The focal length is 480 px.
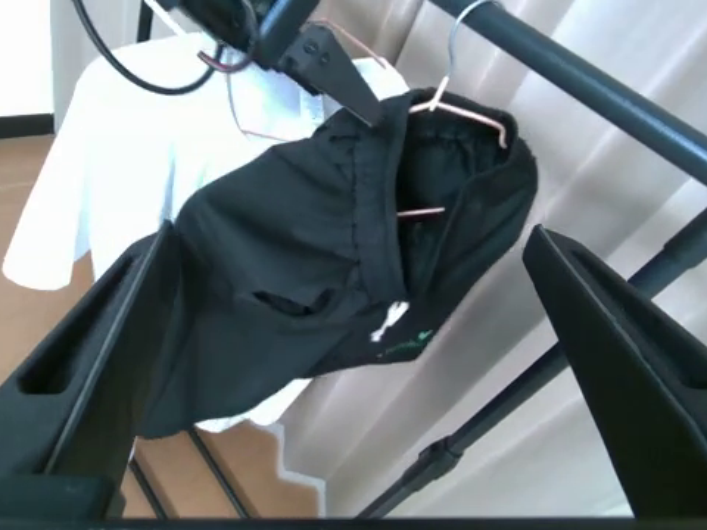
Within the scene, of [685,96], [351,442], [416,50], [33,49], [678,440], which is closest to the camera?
[678,440]

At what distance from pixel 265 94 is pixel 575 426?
2.076 feet

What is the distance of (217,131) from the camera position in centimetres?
49.1

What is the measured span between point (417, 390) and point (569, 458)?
11.01 inches

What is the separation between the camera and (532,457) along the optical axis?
0.79m

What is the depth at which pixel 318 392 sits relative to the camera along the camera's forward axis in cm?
104.7

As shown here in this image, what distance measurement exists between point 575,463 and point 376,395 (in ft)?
1.32

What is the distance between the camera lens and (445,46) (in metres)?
0.66

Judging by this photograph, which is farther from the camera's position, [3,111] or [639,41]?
[3,111]

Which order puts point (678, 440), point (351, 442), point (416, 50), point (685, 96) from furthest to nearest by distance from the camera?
point (351, 442), point (416, 50), point (685, 96), point (678, 440)

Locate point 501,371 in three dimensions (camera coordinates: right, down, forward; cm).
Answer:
(21.5, 15.6, 70.9)

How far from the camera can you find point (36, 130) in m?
1.66

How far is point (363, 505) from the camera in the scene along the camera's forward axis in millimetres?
1080

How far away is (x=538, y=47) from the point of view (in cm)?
36.9

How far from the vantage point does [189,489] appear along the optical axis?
1.15m

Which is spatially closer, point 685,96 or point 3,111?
point 685,96

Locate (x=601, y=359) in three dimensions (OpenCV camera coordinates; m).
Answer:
(0.057, 0.022, 0.114)

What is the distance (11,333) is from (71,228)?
3.252 feet

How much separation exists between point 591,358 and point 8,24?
72.35 inches

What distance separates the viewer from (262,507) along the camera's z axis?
119.2 centimetres

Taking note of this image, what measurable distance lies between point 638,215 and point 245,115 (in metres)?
0.44

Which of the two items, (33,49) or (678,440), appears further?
(33,49)

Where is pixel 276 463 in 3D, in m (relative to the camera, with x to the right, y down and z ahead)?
(-0.215, 0.547, 1.296)
